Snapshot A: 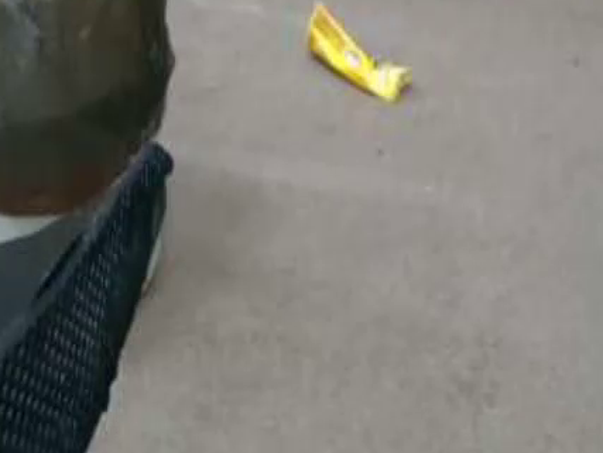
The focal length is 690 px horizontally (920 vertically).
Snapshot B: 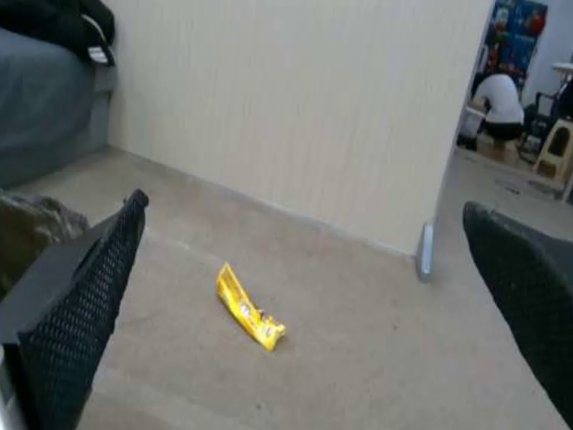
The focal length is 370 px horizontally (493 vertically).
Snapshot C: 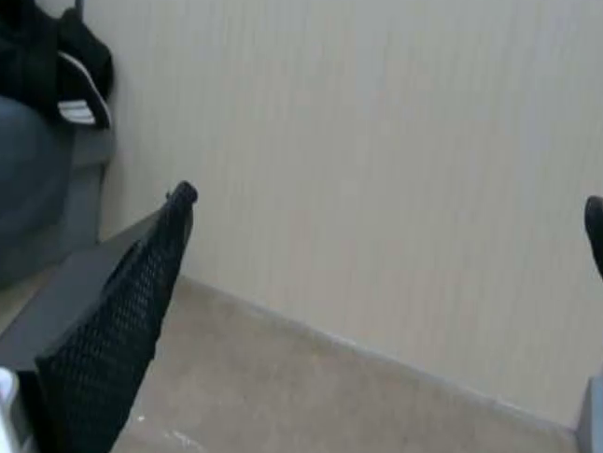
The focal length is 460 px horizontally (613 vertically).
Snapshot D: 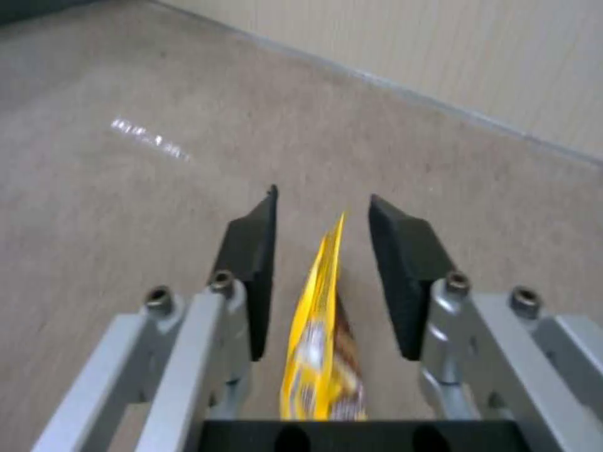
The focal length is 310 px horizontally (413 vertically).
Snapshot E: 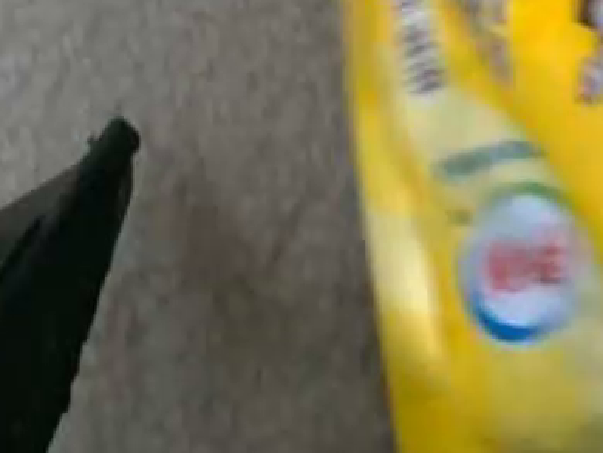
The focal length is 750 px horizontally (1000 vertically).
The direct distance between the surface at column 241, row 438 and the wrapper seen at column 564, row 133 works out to 6 cm.
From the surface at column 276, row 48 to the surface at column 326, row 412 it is 5 cm.
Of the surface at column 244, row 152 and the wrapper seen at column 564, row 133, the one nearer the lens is the wrapper seen at column 564, row 133.
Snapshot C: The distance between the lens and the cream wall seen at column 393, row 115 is 97 cm.
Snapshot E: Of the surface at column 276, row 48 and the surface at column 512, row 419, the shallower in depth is the surface at column 512, row 419.
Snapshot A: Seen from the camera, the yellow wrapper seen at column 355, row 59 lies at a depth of 103 cm.
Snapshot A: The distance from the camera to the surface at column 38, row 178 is 55 cm.
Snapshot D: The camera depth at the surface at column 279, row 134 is 44 cm.
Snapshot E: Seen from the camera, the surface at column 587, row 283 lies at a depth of 10 cm.
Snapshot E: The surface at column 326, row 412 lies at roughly 13 cm from the camera.
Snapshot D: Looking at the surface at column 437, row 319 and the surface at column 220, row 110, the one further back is the surface at column 220, row 110.
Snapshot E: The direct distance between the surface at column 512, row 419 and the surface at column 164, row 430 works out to 6 cm.
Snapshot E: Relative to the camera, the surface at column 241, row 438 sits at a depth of 13 cm.
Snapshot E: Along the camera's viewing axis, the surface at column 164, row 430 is 13 cm out.
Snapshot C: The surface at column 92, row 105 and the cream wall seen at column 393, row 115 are 66 cm apart.
